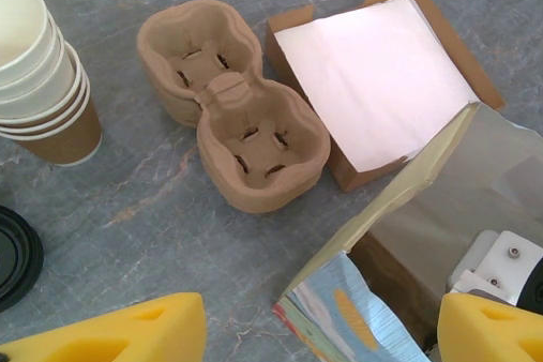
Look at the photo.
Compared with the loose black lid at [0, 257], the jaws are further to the right in the image.
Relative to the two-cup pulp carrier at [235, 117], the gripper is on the right.
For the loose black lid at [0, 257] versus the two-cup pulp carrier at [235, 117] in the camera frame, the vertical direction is down.
